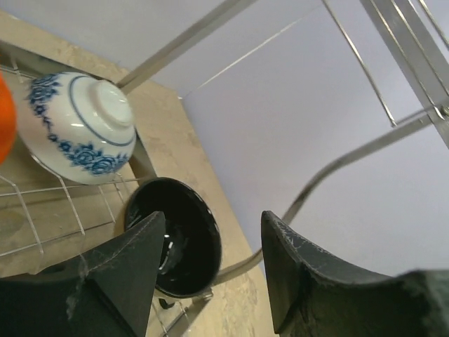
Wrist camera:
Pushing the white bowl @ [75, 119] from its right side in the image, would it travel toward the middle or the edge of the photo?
the edge
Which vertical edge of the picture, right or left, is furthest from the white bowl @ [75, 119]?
right
